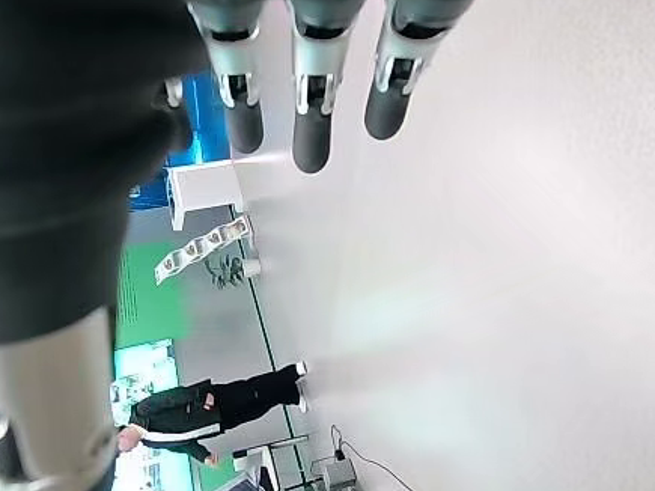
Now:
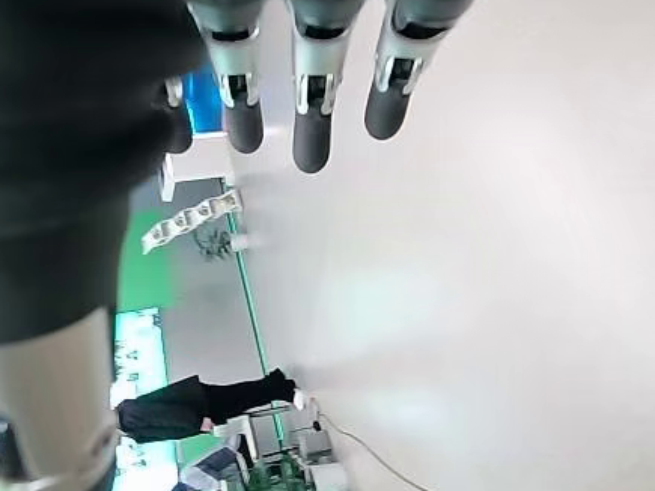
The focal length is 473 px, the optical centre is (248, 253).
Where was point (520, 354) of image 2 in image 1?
[549, 364]
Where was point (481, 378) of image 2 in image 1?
[509, 393]
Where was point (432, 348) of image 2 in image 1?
[455, 364]
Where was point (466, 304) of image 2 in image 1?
[487, 315]
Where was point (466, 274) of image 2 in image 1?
[485, 283]
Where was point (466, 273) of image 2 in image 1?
[485, 281]
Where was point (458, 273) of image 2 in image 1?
[477, 282]
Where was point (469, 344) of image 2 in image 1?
[493, 356]
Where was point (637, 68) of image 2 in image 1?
[651, 51]
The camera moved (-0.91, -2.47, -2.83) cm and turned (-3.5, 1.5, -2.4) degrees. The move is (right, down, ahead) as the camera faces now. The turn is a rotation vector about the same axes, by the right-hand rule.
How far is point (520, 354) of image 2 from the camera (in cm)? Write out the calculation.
Same point in image 1: (549, 364)
Lens distortion: small
Without the rotation = (549, 364) rotated by (3.5, -1.5, 2.4) degrees = (524, 344)
Disparity in y = 344 − 354 = -10 px
Pixels from centre = 344 − 253 = 91 px
Depth = (focal length × move down − pixels from centre × move ahead) / disparity = (473 × (-2.47) − 91 × (-2.83)) / (-10) = (-1168.31 − (-257.53)) / (-10) = -910.78 / (-10) = 91.1 cm
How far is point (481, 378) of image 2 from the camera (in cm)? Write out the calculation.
Same point in image 1: (509, 393)
Lens distortion: small
Without the rotation = (509, 393) rotated by (3.5, -1.5, 2.4) degrees = (484, 371)
Disparity in y = 371 − 378 = -7 px, too small to triangulate
Estimated depth ≈ 103.2 cm
